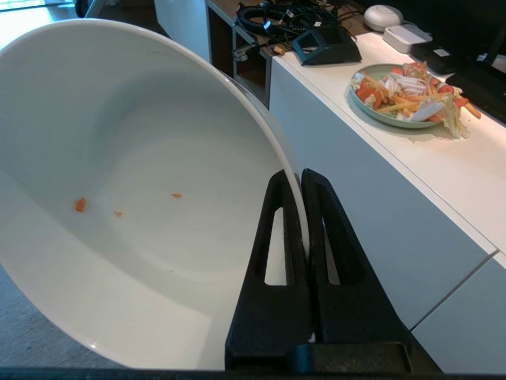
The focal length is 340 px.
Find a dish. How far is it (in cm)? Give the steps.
Location: (402, 95)
Opposite edges: (350, 82), (473, 107)
Size in pixels = sqrt((473 - 350)**2 + (107 - 82)**2) = 126 px
Actual size ~ 24.1 cm
Distance = focal length * actual size / size in pixels = 340 * 24.1 / 126 = 65.0 cm
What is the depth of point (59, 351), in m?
0.721
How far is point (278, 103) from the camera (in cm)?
81.2
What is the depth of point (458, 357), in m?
0.588
